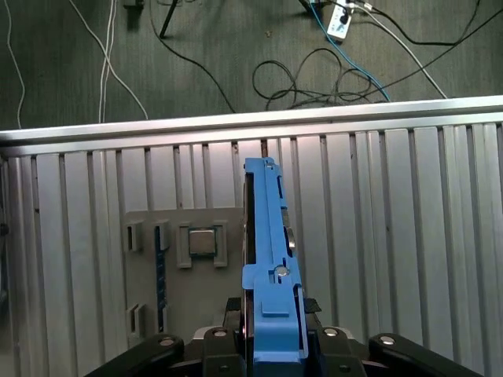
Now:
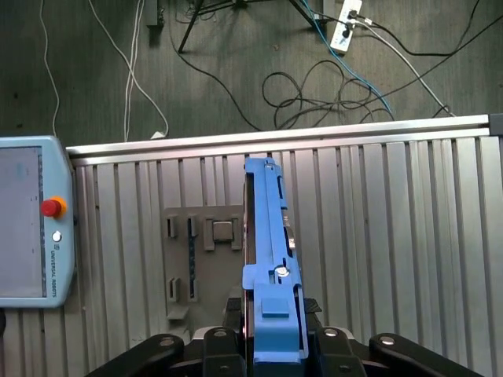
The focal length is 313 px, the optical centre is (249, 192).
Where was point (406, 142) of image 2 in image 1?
[440, 127]
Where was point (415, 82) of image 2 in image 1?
[418, 73]
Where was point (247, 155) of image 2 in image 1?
[234, 142]
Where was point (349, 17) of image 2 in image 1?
[347, 1]
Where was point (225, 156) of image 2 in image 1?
[206, 144]
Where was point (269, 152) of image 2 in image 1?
[263, 139]
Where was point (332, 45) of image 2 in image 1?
[329, 31]
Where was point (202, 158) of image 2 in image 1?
[176, 146]
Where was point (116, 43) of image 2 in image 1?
[90, 26]
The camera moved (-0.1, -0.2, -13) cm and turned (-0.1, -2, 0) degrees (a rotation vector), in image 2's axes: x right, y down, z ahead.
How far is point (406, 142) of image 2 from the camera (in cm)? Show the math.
Match in image 1: (440, 127)
Lens distortion: small
Corrected for the turn = (440, 127) rotated by (0.1, 2, 0) degrees = (455, 125)
Parallax in x = 455 − 406 = 49 px
Pixels from centre = 455 − 249 = 206 px
Depth = (focal length × move right − pixels from centre × move ahead) ÷ parallax = (313 × (-0.1) − 206 × (-13)) ÷ 49 = (-31.3 − (-2678)) ÷ 49 = 2646.7 ÷ 49 = 54.0 cm
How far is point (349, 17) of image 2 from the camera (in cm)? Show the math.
Match in image 1: (347, 1)
Lens distortion: small
Corrected for the turn = (347, 1) rotated by (0.1, 2, 0) degrees = (359, -2)
Parallax in y = -2 − 17 = -19 px
Pixels from centre = -2 − 192 = -194 px
Depth = (focal length × move down − pixels from centre × move ahead) ÷ parallax = (313 × (-0.2) − (-194) × (-13)) ÷ (-19) = (-62.6 − 2522) ÷ (-19) = -2584.6 ÷ (-19) = 136.0 cm
